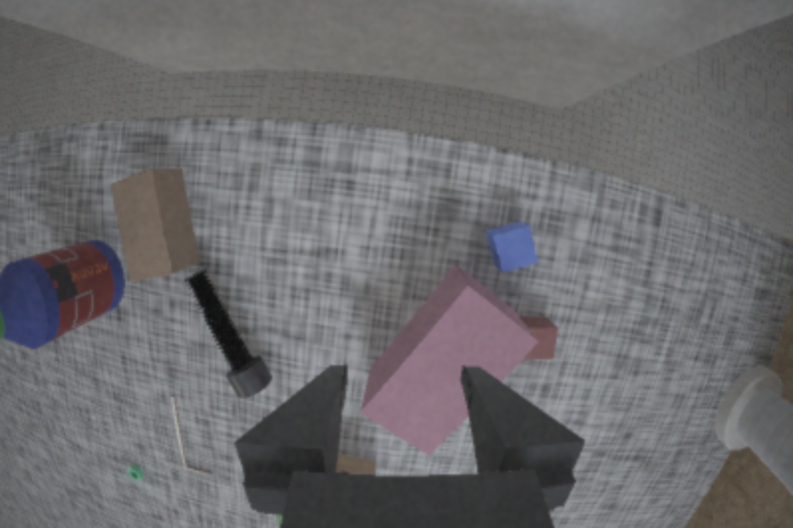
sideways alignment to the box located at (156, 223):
Left by 6 inches
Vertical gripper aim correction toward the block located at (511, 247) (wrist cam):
Up
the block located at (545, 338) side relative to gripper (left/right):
Right
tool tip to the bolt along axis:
4 inches
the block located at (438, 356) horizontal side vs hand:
Right
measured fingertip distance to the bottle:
9 inches
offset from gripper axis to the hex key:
Left by 8 inches, down by 7 inches
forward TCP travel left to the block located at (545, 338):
4 inches
